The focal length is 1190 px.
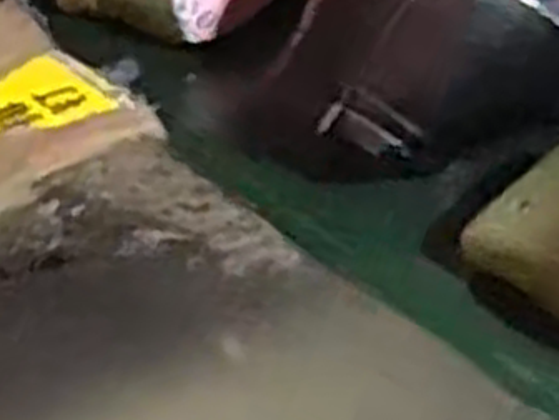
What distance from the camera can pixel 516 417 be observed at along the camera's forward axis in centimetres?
47.6

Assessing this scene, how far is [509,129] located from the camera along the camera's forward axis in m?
0.613

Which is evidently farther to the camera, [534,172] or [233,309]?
[534,172]

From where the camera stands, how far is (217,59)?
0.754 m

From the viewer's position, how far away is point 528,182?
1.906 ft

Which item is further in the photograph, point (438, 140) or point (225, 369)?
point (438, 140)

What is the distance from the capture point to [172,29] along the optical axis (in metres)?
0.745

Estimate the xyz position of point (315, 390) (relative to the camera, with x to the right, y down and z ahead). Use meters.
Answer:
(0.015, 0.073, 0.485)

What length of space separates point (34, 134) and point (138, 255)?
111 millimetres

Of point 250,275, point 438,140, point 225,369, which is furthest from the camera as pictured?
point 438,140

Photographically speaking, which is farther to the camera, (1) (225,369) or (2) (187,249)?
(2) (187,249)

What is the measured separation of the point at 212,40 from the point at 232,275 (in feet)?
0.815

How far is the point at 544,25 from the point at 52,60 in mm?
278

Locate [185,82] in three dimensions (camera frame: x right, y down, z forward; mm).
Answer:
(-57, -78, 747)

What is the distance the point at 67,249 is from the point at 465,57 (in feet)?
0.702

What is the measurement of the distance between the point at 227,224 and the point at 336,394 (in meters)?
0.129

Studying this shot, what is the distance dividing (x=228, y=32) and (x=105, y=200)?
0.667 feet

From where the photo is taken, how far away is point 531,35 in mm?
591

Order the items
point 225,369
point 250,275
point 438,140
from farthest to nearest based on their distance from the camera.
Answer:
point 438,140, point 250,275, point 225,369

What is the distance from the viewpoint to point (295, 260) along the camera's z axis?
56.0 centimetres

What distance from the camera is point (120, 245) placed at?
57.1 centimetres

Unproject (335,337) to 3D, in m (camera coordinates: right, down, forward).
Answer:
(0.024, 0.054, 0.510)

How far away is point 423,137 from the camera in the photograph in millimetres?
608
